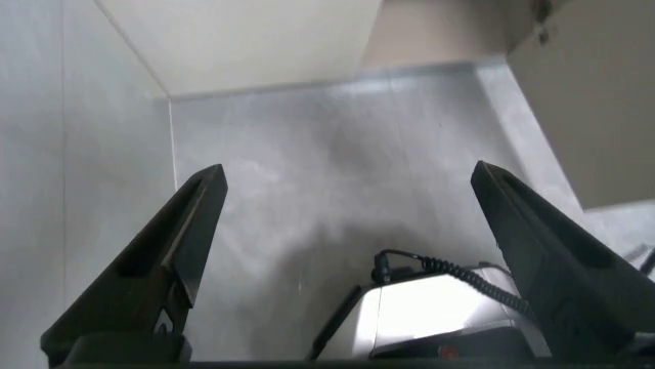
distance from camera to the spot at (x=382, y=170) in mm? Reply in plain English.
Answer: From the viewpoint of this photo, the spot at (x=382, y=170) is 833 mm away.
In terms of distance to the camera, which is greater: the spot at (x=396, y=31) or the spot at (x=393, y=291)? Reply in plain English.
Answer: Comparing the spot at (x=396, y=31) with the spot at (x=393, y=291), the object at greater depth is the spot at (x=396, y=31).
Guess how far the spot at (x=316, y=99) is from the lens. (in mm) Reply in plain English.
Answer: The spot at (x=316, y=99) is at a depth of 845 mm.
Tell me how far into the scene the spot at (x=350, y=126) sits, measured from the camera. (in mm) Reply in plain English.
Answer: The distance from the camera to the spot at (x=350, y=126) is 844 mm.
distance from camera to the spot at (x=378, y=33) in mm? Reply in plain English.
Answer: The spot at (x=378, y=33) lies at roughly 764 mm from the camera.
What is the distance between the spot at (x=382, y=170) and the spot at (x=396, y=31), measured point to point in mm? Reply in plain English.
Answer: The spot at (x=396, y=31) lies at a distance from the spot at (x=382, y=170) of about 327 mm.
So how far away from us is the spot at (x=284, y=155) in this picture in mm? Reply in plain English.
Answer: From the viewpoint of this photo, the spot at (x=284, y=155) is 811 mm away.
